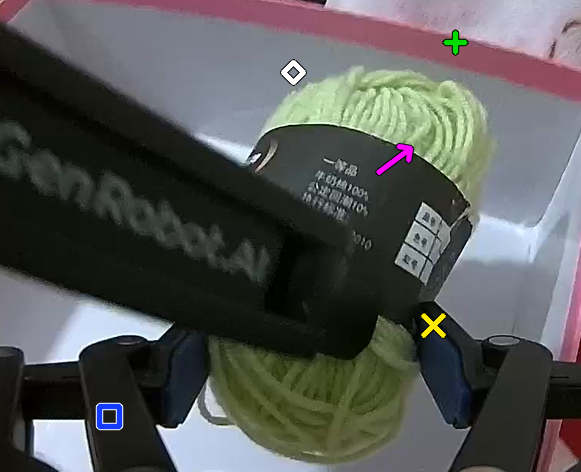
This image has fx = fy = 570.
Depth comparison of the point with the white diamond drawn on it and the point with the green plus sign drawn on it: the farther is the point with the white diamond drawn on it.
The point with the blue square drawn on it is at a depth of 7.5 centimetres.
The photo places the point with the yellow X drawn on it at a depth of 12.1 centimetres.
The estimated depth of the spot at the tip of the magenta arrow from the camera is 13.9 centimetres.
